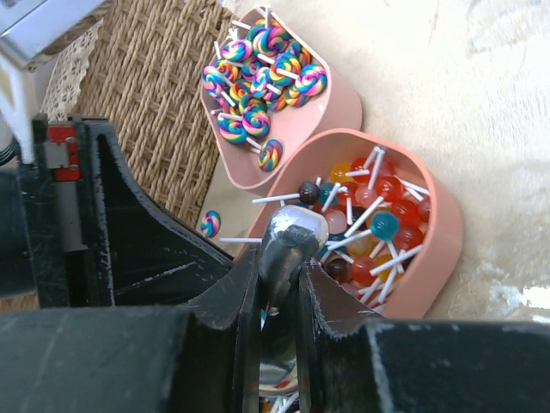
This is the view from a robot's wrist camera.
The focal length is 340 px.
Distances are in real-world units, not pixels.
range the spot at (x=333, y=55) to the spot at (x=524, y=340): 27.4 centimetres
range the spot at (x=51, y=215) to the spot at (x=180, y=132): 21.6 centimetres
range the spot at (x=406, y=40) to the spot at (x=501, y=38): 6.1 centimetres
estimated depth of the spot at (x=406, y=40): 22.1 centimetres
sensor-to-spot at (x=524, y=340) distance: 3.3 centimetres
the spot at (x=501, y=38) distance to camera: 17.6 centimetres
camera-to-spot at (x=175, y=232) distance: 16.4 centimetres
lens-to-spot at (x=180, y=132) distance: 32.3 centimetres
